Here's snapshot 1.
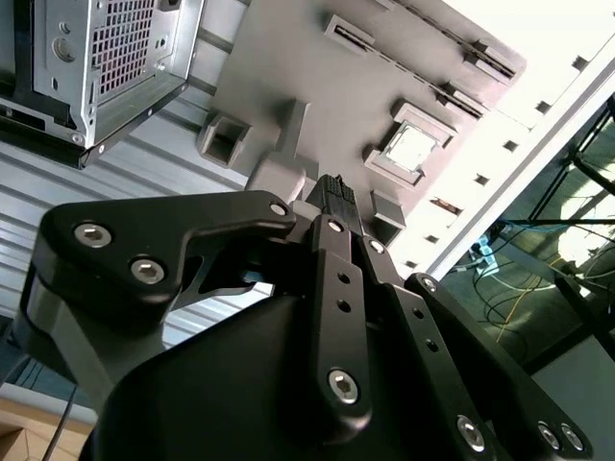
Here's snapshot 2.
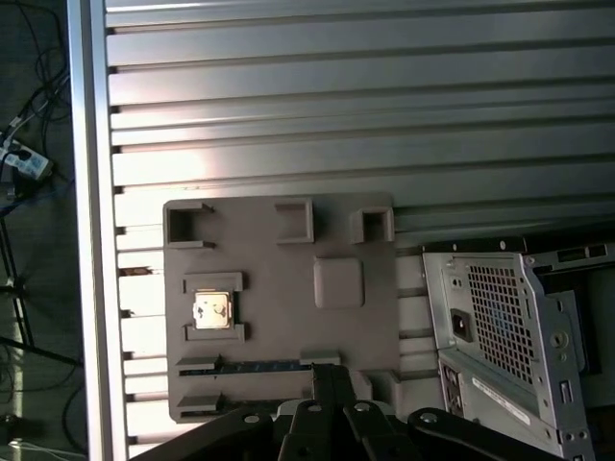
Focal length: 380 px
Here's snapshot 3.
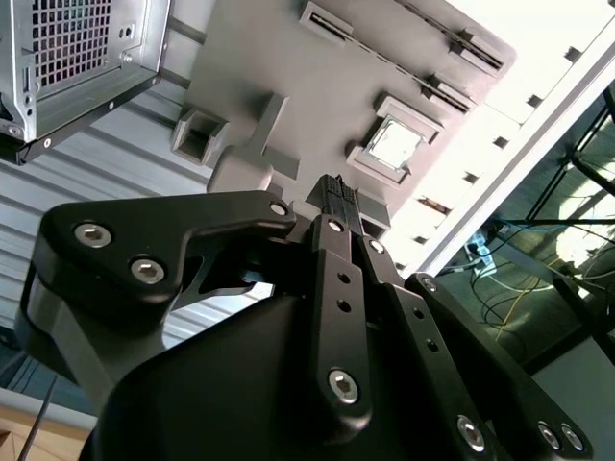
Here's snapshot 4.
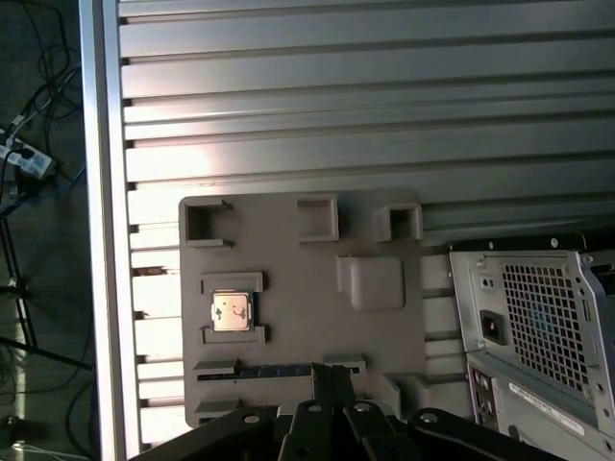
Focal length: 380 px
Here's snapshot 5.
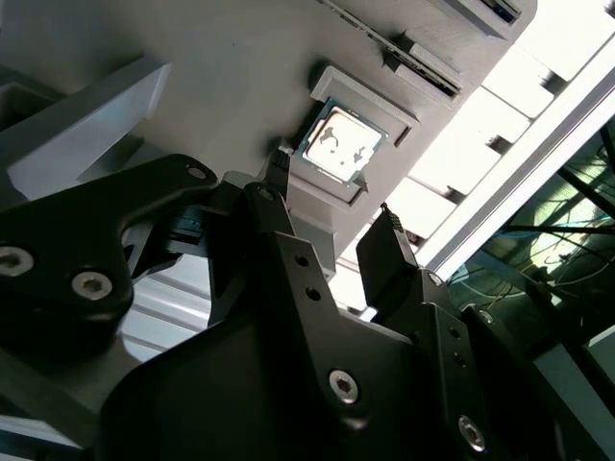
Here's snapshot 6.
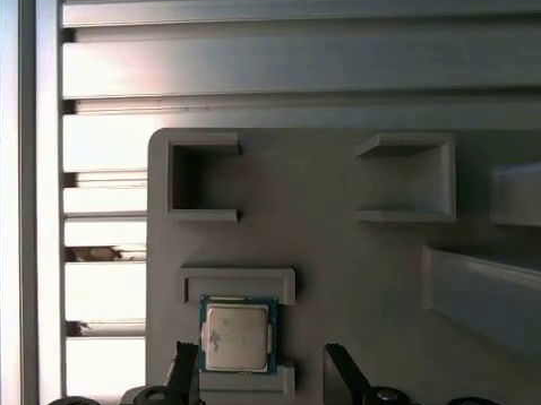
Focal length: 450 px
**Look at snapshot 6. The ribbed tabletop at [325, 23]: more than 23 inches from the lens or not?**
no

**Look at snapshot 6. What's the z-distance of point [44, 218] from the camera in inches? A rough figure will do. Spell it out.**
nine inches

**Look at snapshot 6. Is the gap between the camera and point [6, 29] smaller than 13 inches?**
yes

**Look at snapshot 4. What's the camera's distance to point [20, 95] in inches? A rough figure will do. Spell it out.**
forty-seven inches

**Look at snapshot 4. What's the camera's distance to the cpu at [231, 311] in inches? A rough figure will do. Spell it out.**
thirteen inches

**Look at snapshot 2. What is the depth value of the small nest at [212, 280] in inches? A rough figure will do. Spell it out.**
fourteen inches

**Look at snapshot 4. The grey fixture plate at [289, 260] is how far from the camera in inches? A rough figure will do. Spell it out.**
fourteen inches

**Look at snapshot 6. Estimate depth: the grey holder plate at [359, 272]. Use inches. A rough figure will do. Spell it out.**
nine inches

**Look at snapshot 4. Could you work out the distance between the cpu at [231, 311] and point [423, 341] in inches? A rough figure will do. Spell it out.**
seven inches

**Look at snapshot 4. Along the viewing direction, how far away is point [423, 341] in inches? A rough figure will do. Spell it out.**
fourteen inches

